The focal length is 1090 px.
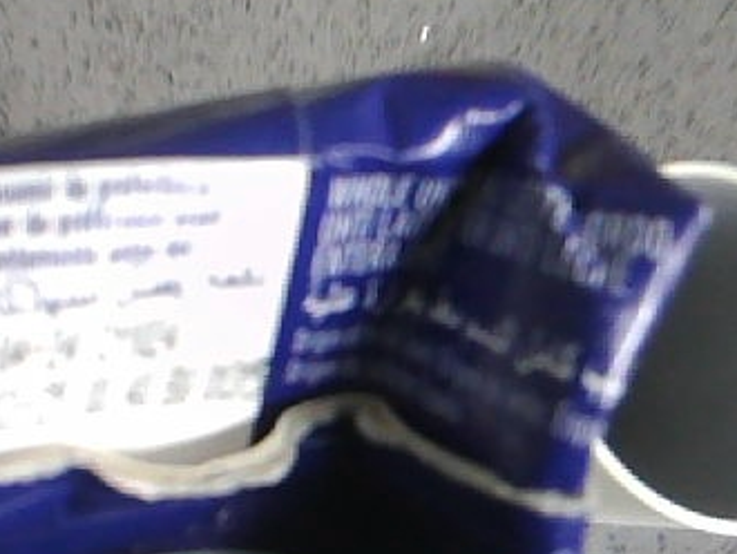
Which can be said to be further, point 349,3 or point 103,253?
point 349,3

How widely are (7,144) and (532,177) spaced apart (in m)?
0.03

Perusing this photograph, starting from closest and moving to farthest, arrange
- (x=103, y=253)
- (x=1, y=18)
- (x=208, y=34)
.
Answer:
(x=103, y=253) → (x=1, y=18) → (x=208, y=34)

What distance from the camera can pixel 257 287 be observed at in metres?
0.07

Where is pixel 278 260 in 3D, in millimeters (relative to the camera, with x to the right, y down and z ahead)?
(-6, -1, 73)

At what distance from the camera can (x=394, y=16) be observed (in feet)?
1.20

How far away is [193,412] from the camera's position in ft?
0.25

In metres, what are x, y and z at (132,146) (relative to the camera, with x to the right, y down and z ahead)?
(-0.014, -0.008, 0.065)

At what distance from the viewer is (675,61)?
39.7 cm

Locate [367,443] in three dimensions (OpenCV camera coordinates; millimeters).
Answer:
(0, 13, 86)

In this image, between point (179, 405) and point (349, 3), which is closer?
point (179, 405)

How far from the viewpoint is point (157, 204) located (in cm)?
6.6

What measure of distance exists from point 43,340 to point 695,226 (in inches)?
1.58

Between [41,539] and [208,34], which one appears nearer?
[41,539]

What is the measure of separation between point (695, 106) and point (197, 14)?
0.18m

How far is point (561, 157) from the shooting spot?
7.3 centimetres

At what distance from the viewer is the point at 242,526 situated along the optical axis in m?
0.09

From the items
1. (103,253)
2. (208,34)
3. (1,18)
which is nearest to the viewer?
(103,253)

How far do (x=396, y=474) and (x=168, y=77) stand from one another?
0.882ft

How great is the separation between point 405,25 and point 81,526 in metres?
0.31

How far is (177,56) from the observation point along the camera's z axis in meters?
0.34

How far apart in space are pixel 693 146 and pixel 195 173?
34.9 cm

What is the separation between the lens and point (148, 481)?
0.254 ft
